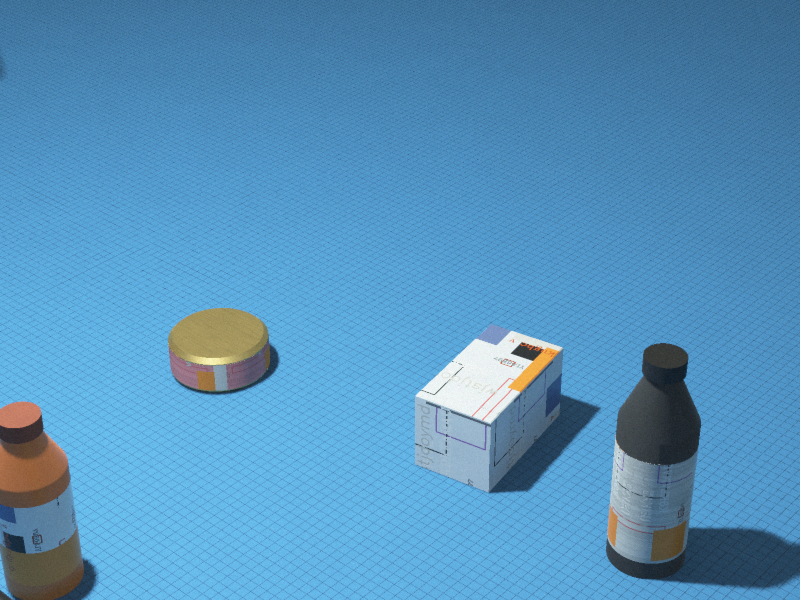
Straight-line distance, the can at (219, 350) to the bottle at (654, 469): 40.8 cm.
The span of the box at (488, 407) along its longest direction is 13.8 cm.
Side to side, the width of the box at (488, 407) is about 9.3 cm.
